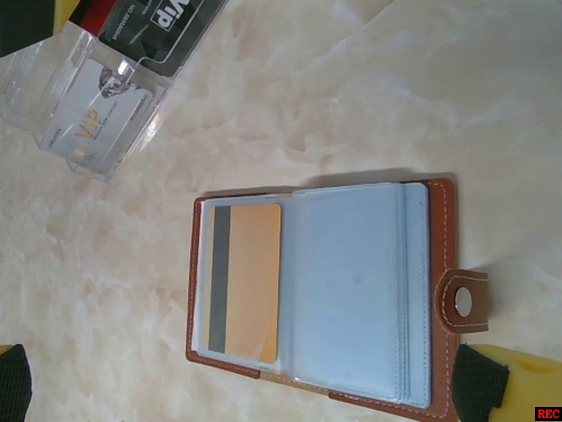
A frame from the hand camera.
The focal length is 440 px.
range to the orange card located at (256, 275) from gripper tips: 5.9 in
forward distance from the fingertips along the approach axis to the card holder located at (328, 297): 4.0 in
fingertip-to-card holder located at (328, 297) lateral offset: 1.7 in right
